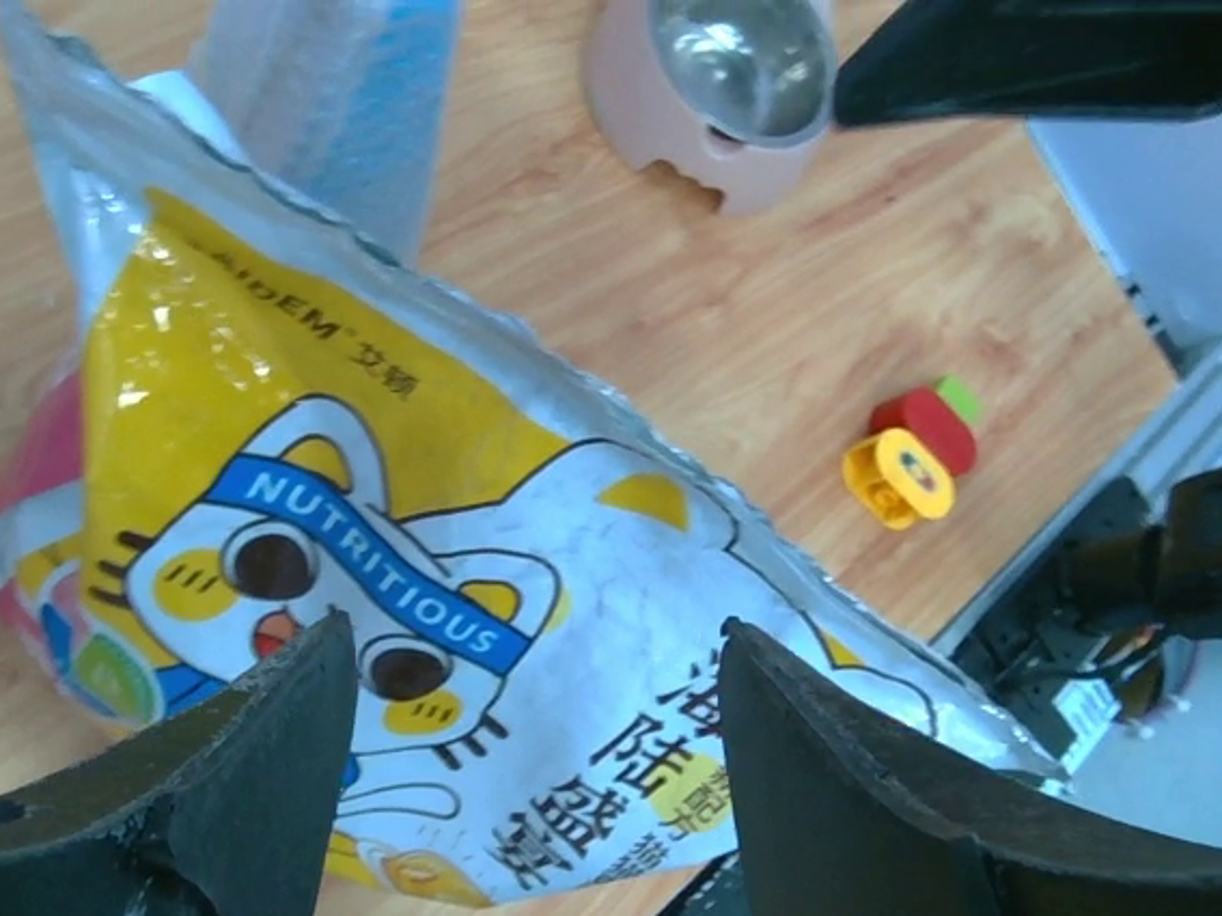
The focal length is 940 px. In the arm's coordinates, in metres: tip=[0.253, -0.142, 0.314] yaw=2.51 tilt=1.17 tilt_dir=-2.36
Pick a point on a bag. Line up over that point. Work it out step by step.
Bag: at (315, 447)
Going straight down, the gripper lands at: (297, 719)
Error right in the image ≈ -0.026 m
Error up in the image ≈ 0.058 m
Image right, in the arm's axes = (cos(yaw), sin(yaw)) = (cos(2.51), sin(2.51)) = (-0.807, 0.590)
Image up, in the arm's axes = (-sin(yaw), cos(yaw)) = (-0.590, -0.807)
Move = error right · image right + error up · image up = -0.026 · (-0.807, 0.590) + 0.058 · (-0.590, -0.807) = (-0.013, -0.062) m
New position = tip + move = (0.253, -0.142) + (-0.013, -0.062) = (0.240, -0.204) m
Distance to move = √((-0.013)² + (-0.062)²) = 0.063 m
Lined up before the move (within 0.02 m)? 0.063 ≥ 0.02, so no
